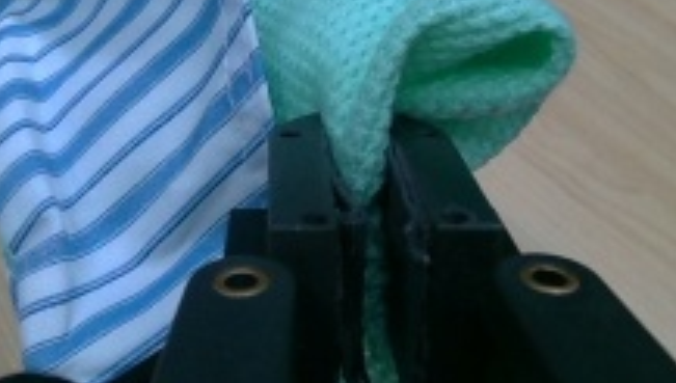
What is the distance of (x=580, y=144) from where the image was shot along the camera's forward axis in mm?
296

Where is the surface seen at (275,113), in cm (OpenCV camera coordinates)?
(-1.1, -1.3, 11.4)

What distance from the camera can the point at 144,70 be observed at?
12.3 centimetres

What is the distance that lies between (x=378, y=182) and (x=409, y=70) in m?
0.018

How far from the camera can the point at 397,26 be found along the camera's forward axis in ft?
0.301

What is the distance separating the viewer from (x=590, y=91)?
31.2cm

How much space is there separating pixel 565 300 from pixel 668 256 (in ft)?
0.754

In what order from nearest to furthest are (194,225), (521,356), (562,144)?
(521,356), (194,225), (562,144)

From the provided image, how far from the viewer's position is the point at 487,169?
0.929 feet

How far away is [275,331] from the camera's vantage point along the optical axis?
0.204 feet

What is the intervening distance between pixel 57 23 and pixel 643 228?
23.4 cm

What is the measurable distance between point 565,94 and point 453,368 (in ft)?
0.835

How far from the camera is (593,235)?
273mm

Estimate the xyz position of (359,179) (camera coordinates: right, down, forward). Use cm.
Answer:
(0.3, -0.2, 9.1)

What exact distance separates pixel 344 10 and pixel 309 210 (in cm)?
3.4

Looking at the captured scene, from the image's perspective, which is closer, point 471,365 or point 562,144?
point 471,365

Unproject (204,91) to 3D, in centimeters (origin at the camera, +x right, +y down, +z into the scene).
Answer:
(-2.3, -1.7, 11.5)

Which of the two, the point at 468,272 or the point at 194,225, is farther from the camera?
the point at 194,225

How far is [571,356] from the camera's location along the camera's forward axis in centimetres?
6.1

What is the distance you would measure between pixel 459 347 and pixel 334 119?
0.034m

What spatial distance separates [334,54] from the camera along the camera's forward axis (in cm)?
9.5

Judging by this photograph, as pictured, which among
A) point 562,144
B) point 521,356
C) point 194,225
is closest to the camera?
point 521,356

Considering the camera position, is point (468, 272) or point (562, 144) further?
point (562, 144)
